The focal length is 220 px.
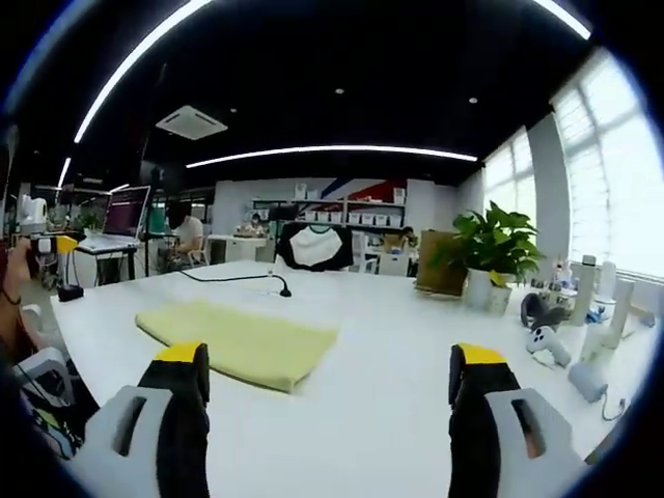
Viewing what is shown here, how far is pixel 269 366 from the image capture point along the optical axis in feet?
0.918

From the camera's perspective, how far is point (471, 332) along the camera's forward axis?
1.352 feet

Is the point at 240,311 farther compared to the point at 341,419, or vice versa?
the point at 240,311

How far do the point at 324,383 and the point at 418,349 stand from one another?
203 millimetres

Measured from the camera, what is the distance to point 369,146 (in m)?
3.561

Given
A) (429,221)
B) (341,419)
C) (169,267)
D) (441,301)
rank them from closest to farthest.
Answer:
(341,419) < (441,301) < (169,267) < (429,221)

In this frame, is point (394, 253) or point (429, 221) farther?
point (429, 221)

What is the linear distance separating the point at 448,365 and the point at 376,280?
2.358 feet

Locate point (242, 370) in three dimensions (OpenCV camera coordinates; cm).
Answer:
(-12.3, 17.4, 25.8)

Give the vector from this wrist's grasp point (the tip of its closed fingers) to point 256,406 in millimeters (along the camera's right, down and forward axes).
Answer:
(-95, 126, 67)

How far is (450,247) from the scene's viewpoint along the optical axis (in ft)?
2.373

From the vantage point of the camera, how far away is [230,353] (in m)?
0.298

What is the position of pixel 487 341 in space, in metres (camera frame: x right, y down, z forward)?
(0.343, 0.203, 0.353)

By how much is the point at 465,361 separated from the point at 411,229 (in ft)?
14.524

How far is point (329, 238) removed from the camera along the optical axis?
1335 mm

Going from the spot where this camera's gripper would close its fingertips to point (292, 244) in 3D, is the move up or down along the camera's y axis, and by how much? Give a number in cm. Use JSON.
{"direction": "up", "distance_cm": 8.1}

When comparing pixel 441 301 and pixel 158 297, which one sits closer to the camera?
pixel 158 297

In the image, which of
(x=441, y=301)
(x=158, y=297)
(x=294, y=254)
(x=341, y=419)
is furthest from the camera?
(x=294, y=254)

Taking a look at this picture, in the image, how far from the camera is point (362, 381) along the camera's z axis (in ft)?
0.870

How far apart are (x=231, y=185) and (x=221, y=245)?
3038 mm

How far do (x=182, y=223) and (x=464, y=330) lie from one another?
2.710 meters

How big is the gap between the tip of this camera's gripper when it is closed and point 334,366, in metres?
0.214

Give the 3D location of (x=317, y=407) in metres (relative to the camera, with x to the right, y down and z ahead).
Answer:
(-0.013, 0.186, 0.208)

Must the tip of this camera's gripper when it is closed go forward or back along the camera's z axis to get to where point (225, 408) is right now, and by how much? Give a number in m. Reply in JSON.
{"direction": "forward", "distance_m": 0.050}

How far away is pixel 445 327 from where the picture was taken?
454 mm

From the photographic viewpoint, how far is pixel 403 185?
505.8 cm

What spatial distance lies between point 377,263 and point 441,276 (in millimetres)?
2163
